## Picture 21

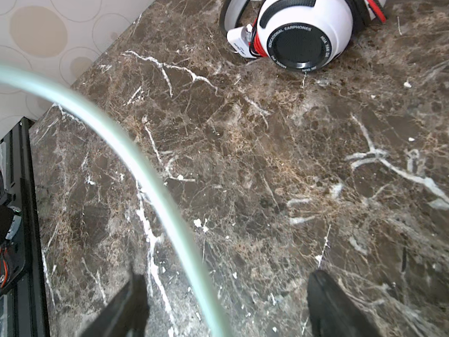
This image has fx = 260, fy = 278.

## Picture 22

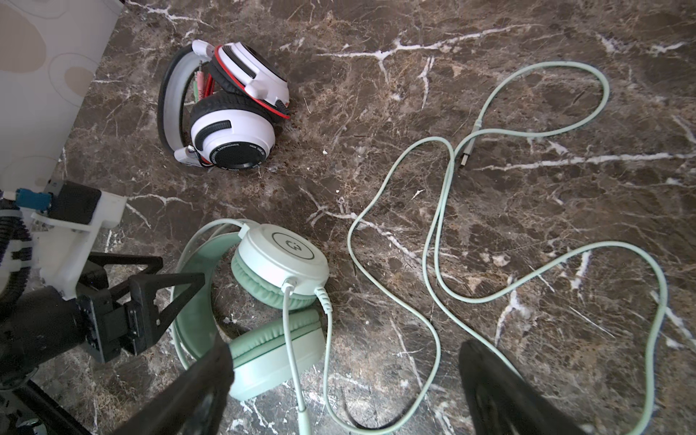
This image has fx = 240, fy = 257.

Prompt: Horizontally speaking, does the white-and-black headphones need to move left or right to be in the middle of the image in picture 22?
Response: Right

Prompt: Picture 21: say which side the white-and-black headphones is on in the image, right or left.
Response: Right

